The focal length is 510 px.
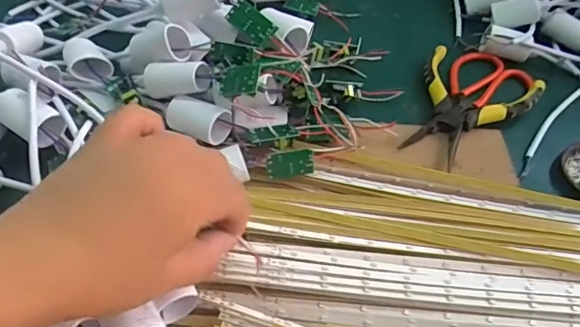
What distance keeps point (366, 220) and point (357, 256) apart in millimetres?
31

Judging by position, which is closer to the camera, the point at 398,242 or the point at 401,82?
the point at 398,242

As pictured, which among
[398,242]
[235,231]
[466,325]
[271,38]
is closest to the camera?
[235,231]

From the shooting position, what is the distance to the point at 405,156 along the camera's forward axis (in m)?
0.419

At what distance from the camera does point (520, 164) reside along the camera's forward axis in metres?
0.423

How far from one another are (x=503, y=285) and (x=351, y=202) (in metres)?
0.112

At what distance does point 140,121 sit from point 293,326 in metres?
0.140

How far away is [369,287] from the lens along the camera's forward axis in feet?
1.000

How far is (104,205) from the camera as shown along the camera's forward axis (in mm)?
221

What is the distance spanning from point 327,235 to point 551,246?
0.503 ft

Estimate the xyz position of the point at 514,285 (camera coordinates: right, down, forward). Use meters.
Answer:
(0.139, 0.075, 0.316)

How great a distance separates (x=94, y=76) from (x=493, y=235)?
32.1 centimetres

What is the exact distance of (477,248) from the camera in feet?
1.101

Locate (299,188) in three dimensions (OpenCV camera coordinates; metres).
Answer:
(0.007, 0.018, 0.374)

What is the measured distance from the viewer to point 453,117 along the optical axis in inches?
17.13

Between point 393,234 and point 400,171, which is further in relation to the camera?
point 400,171

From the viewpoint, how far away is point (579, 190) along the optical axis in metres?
0.406

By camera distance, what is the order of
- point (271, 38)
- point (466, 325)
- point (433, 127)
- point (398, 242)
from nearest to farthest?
1. point (466, 325)
2. point (398, 242)
3. point (271, 38)
4. point (433, 127)

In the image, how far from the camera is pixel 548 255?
0.338m

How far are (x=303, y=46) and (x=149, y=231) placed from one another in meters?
0.237

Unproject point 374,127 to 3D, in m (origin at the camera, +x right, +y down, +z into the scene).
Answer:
(0.070, -0.030, 0.420)

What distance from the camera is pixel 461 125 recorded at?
433 mm

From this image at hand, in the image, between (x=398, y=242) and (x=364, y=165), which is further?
(x=364, y=165)
